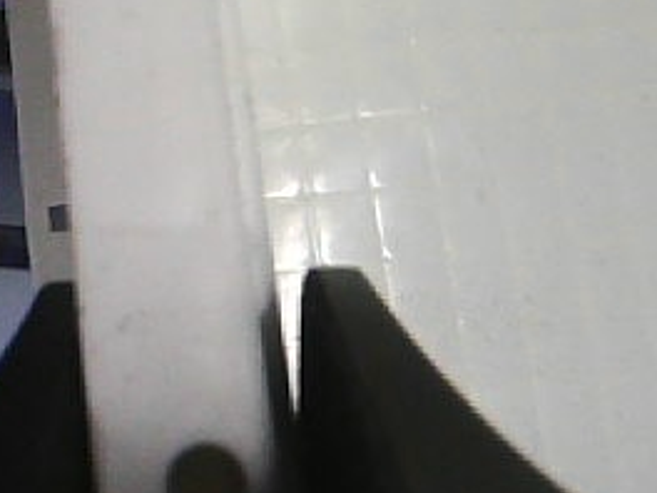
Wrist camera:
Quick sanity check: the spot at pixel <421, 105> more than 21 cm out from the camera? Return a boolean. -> true
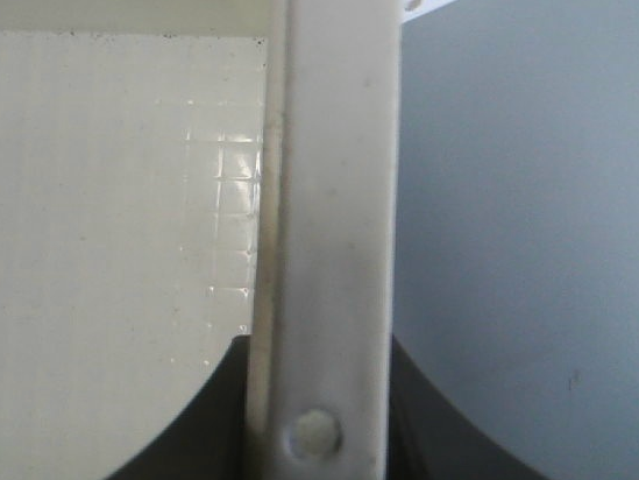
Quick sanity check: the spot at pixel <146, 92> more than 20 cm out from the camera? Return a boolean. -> true
